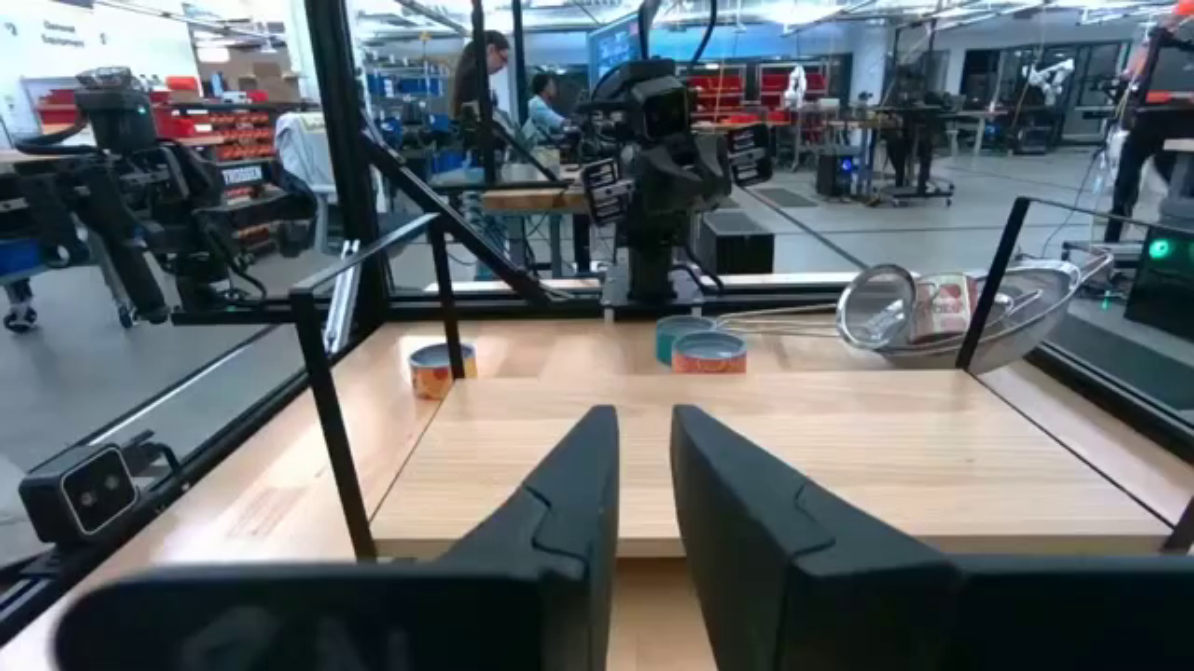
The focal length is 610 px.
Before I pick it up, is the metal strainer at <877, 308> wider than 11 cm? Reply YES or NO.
NO

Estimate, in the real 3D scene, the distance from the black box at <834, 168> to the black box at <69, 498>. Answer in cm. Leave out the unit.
458.1

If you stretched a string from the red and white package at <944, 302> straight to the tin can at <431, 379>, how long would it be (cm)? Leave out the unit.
47.1

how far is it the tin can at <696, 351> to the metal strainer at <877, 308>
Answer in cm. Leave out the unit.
21.1

